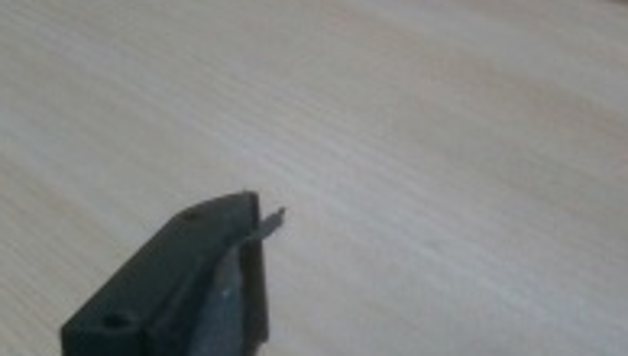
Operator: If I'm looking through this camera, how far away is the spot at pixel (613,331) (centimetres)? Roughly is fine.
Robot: 13 cm
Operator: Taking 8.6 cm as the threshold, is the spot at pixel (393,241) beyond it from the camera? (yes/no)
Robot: yes
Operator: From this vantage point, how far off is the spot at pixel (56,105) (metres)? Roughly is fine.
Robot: 0.20 m
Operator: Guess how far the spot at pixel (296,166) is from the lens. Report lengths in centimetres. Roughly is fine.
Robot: 17 cm
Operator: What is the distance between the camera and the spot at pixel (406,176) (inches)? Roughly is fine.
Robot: 6 in
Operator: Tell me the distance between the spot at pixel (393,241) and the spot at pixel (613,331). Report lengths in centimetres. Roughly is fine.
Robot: 5 cm
